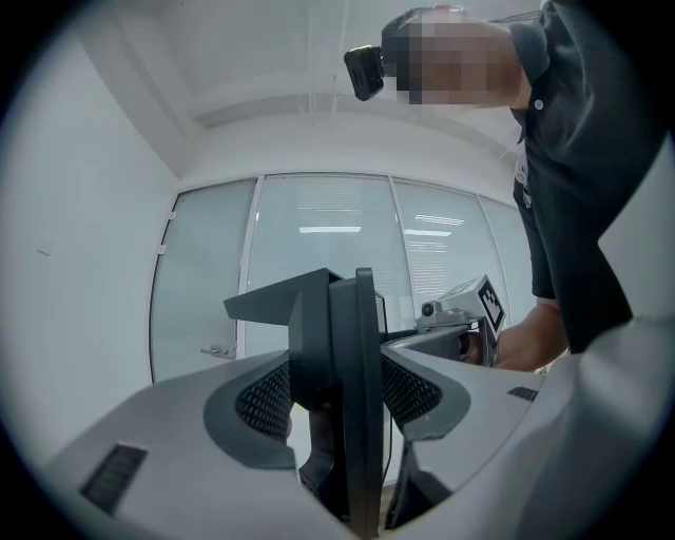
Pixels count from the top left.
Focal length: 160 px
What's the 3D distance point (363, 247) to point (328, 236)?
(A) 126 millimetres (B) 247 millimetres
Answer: (B) 247 millimetres
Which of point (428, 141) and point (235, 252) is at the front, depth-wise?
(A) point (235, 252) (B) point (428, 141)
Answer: (A) point (235, 252)
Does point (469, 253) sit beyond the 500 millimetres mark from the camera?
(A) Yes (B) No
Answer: (A) Yes
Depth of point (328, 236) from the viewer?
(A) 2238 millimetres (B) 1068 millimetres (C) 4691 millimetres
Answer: (B) 1068 millimetres
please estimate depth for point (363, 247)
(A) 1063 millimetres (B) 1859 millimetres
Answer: (A) 1063 millimetres
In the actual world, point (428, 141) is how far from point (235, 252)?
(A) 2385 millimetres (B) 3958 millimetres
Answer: (A) 2385 millimetres
